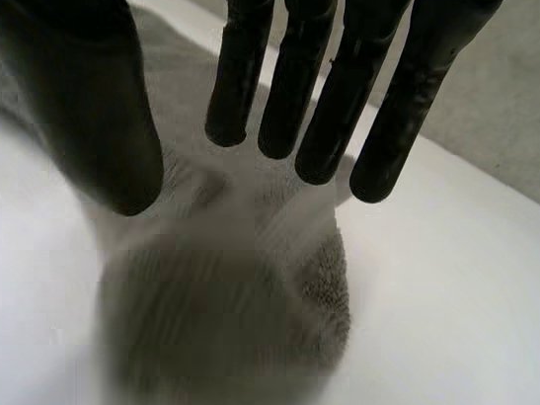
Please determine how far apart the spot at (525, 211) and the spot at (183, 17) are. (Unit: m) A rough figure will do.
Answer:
Looks like 0.66 meters.
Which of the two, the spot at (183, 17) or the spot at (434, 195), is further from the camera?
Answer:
My answer is the spot at (183, 17).
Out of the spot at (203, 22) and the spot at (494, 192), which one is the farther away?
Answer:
the spot at (203, 22)
